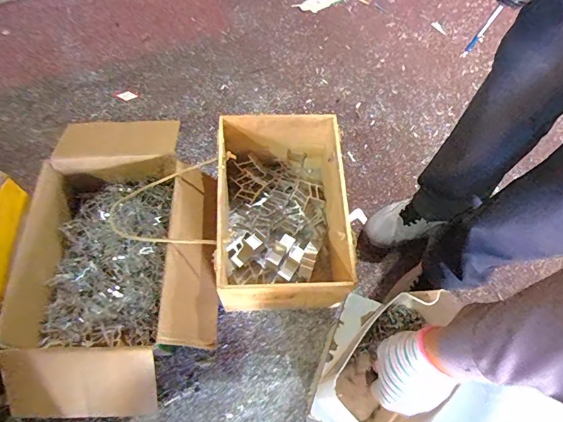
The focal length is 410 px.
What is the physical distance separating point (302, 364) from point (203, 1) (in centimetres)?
111.2

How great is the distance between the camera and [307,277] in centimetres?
87.4

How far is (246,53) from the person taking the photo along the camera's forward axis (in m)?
1.21

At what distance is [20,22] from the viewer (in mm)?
1181

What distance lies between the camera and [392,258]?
94.4 centimetres

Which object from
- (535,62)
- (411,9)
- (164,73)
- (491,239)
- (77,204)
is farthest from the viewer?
(411,9)

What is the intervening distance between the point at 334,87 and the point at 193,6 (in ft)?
1.72

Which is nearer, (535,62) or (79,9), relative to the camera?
(535,62)

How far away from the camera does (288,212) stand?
0.96 m

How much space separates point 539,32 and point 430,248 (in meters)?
0.47

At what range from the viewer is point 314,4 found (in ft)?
4.34

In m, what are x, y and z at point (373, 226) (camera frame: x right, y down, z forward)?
(0.211, 0.035, 0.933)

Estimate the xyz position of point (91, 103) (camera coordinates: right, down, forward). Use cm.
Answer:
(-50.9, -29.0, 109.2)

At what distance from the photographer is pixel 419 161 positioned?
1074 millimetres

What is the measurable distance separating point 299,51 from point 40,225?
0.84 metres

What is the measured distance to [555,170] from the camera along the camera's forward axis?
53.9 cm

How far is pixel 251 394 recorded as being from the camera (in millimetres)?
811

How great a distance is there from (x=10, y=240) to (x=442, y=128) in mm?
1052

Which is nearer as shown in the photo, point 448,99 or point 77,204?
point 77,204

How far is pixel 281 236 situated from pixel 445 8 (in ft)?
3.21

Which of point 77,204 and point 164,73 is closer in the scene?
point 77,204

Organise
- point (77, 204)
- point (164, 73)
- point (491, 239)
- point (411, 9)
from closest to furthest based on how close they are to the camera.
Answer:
1. point (491, 239)
2. point (77, 204)
3. point (164, 73)
4. point (411, 9)

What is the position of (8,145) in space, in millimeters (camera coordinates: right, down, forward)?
(-680, -163, 1012)
